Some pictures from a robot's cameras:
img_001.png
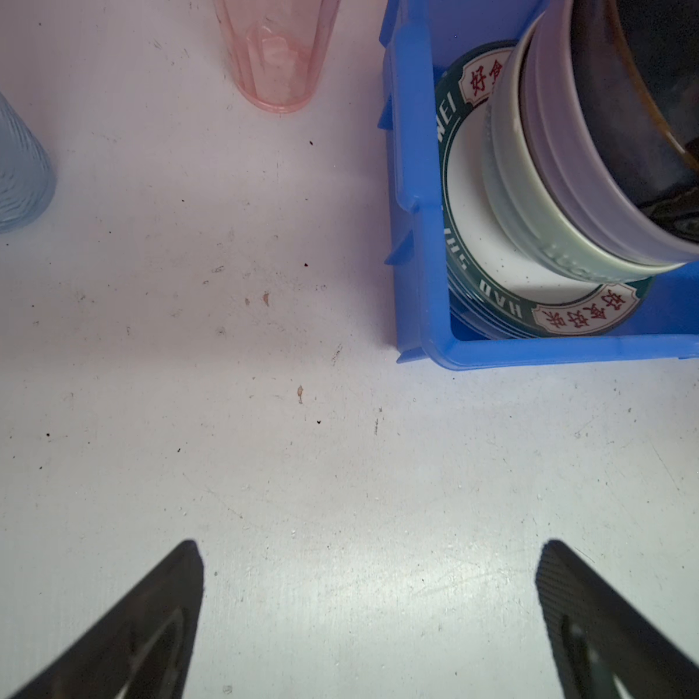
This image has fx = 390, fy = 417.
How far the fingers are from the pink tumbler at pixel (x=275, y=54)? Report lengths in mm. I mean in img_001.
251

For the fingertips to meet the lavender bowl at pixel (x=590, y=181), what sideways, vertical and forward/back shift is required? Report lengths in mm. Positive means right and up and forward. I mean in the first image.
(+100, +69, +124)

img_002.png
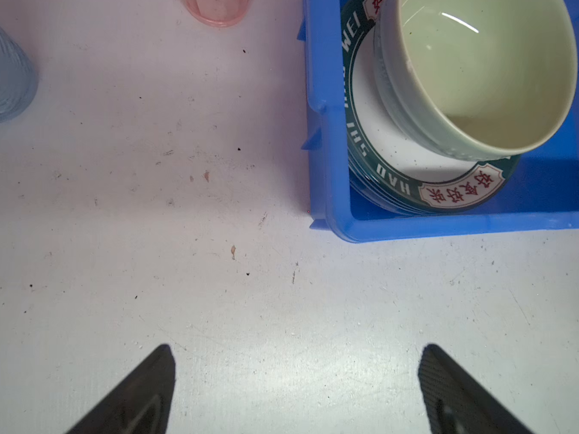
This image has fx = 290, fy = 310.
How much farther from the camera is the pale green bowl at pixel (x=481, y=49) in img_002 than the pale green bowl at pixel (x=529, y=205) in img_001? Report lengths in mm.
44

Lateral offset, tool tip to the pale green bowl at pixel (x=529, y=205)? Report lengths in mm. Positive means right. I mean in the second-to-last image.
+86

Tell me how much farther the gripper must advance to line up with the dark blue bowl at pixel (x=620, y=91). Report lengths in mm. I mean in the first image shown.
122

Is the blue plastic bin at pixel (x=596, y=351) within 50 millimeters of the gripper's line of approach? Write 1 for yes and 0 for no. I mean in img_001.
0

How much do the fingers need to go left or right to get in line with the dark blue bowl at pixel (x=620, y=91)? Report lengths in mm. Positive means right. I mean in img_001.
+103

